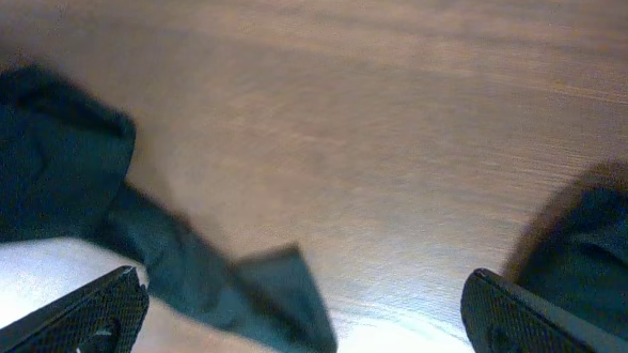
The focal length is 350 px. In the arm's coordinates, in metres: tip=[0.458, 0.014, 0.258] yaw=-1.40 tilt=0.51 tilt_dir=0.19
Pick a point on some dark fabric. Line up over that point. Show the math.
Dark fabric: pixel (48, 142)
Spot straight below the gripper: (306, 214)
Gap right in the picture ≈ -0.270 m
Gap up in the picture ≈ 0.071 m
Picture right, in the arm's axes = (cos(yaw), sin(yaw)) = (cos(-1.40), sin(-1.40)) = (0.170, -0.985)
Picture up, in the arm's axes = (-sin(yaw), cos(yaw)) = (0.985, 0.170)
Move = gap right * picture right + gap up * picture up = -0.270 * (0.170, -0.985) + 0.071 * (0.985, 0.170) = (0.024, 0.278) m
Target = tip + move = (0.458, 0.014) + (0.024, 0.278) = (0.482, 0.292) m
Length of the move = sqrt(0.024^2 + 0.278^2) = 0.279 m
Lined up before the move (within 0.02 m)? 0.279 >= 0.02, so no
